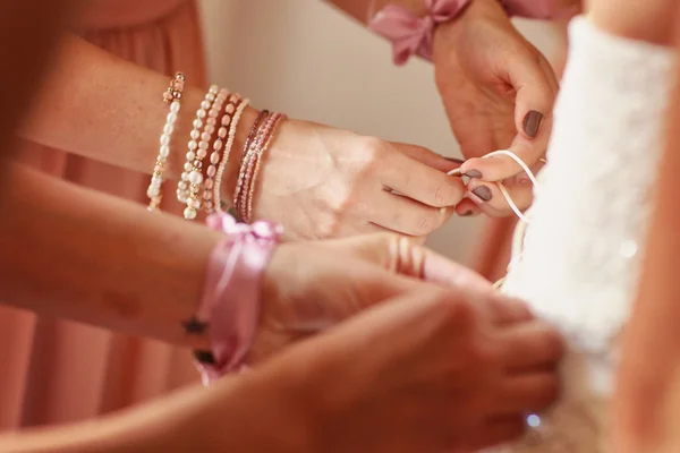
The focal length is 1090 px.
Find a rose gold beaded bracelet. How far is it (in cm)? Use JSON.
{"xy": [166, 139], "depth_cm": 48.1}
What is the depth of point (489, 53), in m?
0.537
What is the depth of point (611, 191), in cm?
31.0
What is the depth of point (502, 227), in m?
0.583
